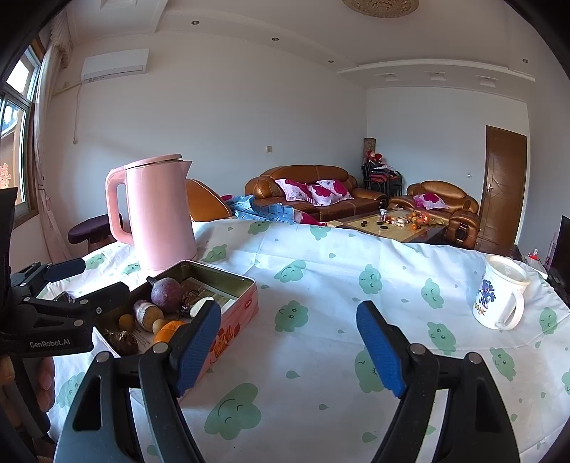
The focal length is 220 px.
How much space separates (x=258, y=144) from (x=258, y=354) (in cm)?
289.9

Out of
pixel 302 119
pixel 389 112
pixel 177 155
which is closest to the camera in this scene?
pixel 177 155

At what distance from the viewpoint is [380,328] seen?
0.087m

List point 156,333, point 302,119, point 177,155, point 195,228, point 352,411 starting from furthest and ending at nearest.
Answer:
point 302,119, point 195,228, point 177,155, point 156,333, point 352,411

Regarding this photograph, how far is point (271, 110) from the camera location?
8.682ft

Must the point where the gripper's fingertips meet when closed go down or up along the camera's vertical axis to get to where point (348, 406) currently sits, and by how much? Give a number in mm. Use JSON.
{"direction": "down", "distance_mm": 117}

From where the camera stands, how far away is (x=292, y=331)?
26.4 centimetres

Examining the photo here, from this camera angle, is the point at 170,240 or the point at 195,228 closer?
the point at 170,240

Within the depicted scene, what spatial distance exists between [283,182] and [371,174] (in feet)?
6.907

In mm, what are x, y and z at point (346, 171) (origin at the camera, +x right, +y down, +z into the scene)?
(1142, -1418, 3934)

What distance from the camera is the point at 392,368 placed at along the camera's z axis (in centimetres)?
6.9

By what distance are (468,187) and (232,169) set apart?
3.904 meters

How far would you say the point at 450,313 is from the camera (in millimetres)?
267

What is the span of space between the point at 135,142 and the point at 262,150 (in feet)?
5.474

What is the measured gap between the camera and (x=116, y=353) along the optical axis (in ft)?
0.485

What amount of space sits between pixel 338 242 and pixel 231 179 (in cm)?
247.4

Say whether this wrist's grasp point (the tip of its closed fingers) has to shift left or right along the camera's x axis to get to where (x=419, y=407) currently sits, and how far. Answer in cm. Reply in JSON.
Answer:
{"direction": "right", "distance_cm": 4.1}

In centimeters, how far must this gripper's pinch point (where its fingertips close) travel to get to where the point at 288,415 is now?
12.2

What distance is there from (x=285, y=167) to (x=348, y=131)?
1.855 meters

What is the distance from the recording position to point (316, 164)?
3430 millimetres

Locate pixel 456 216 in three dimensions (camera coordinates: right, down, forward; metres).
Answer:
(2.407, -0.416, 2.410)

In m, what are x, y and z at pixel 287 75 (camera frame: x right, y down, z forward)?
(-0.001, -2.566, 2.580)

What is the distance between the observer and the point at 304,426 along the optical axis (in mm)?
144

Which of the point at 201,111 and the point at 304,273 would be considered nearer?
the point at 304,273

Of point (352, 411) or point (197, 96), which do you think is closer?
point (352, 411)

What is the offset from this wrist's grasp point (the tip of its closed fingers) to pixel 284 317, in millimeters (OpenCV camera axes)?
(-5, 62, 160)

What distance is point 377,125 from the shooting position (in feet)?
12.536
